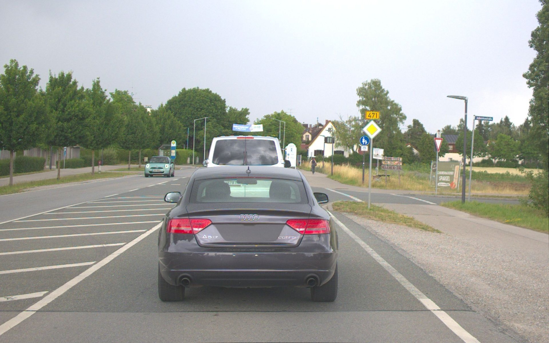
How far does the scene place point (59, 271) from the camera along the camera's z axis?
1255 cm

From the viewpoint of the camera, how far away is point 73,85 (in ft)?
214

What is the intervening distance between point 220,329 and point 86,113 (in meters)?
57.2

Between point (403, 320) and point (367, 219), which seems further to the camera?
point (367, 219)

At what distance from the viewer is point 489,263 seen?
14.8 metres

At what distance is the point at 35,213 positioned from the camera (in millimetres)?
24607

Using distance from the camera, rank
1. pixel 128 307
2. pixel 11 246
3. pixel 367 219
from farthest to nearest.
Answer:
1. pixel 367 219
2. pixel 11 246
3. pixel 128 307

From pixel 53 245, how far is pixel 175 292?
7157 mm

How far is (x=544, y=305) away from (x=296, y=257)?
10.7 ft

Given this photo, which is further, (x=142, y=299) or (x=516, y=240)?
(x=516, y=240)

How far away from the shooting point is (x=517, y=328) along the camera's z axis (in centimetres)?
915

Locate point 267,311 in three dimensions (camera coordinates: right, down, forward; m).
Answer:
(-0.05, 1.36, 9.31)

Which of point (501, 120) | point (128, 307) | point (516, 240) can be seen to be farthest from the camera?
point (501, 120)

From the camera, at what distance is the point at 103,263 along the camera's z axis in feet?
44.4

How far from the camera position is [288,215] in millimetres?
8976

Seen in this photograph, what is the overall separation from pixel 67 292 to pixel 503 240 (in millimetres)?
12361

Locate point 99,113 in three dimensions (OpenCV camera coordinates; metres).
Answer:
(-11.58, -3.61, 65.42)

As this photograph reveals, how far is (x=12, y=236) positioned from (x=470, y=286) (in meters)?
9.14

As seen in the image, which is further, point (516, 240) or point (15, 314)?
point (516, 240)

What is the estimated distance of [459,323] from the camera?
8.90 meters

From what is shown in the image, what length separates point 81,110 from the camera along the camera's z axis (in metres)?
63.9

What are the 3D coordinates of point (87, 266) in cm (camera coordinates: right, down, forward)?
(-250, 132, 1327)

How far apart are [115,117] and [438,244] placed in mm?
61236
